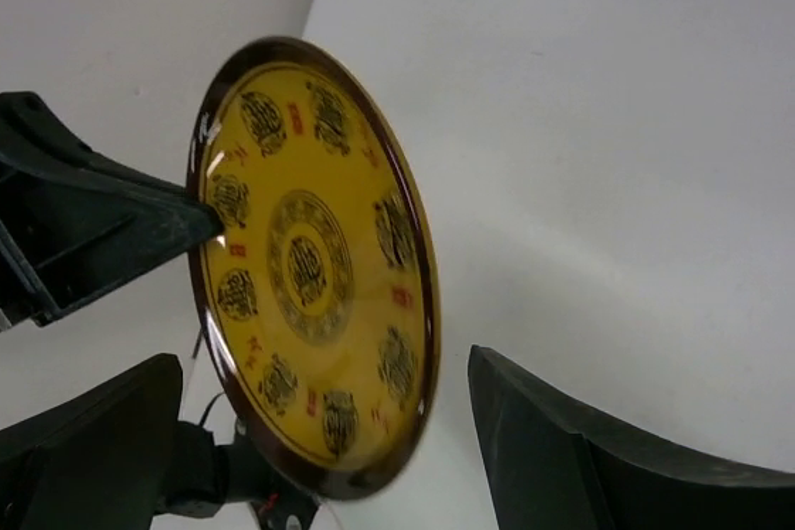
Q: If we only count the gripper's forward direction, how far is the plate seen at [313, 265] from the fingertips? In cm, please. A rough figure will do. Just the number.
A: 5
